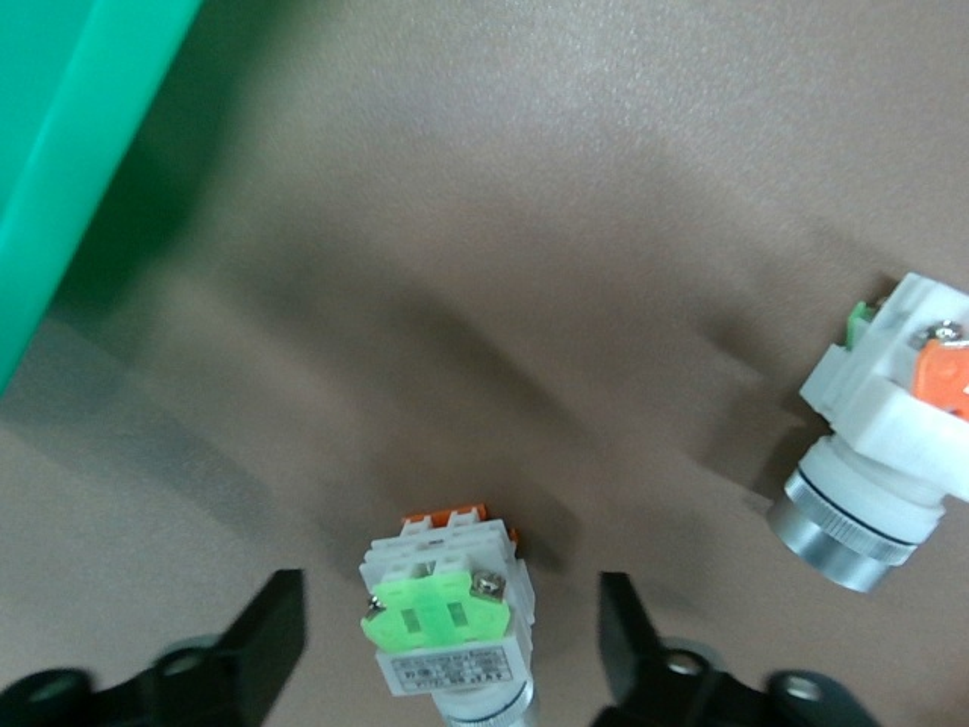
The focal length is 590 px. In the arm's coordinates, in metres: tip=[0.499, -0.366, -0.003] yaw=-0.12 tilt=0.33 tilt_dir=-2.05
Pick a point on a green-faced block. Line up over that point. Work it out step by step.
Green-faced block: pixel (445, 633)
Spot straight below the gripper: (452, 592)
Offset right in the image ~ 0.002 m
Offset up in the image ~ 0.002 m
Image right, in the arm's axes = (cos(yaw), sin(yaw)) = (cos(-0.12), sin(-0.12)) = (0.993, -0.120)
Image up, in the arm's axes = (-sin(yaw), cos(yaw)) = (0.120, 0.993)
Move = offset right * image right + offset up * image up = 0.002 * (0.993, -0.120) + 0.002 * (0.120, 0.993) = (0.002, 0.002) m
New position = tip + move = (0.499, -0.366) + (0.002, 0.002) = (0.501, -0.364) m
Length of the move = sqrt(0.002**2 + 0.002**2) = 0.003 m
Lined up to begin with (within 0.02 m)? 0.003 < 0.02, so yes
